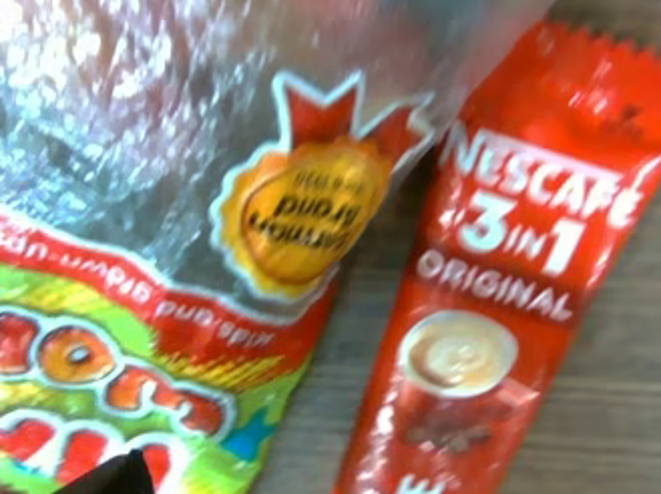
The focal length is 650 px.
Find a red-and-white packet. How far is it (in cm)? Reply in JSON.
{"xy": [585, 111], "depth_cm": 9.4}
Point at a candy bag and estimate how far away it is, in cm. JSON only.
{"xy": [23, 219], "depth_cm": 7.8}
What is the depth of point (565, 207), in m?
0.10
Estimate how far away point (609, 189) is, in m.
0.10
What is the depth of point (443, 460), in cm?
12.0
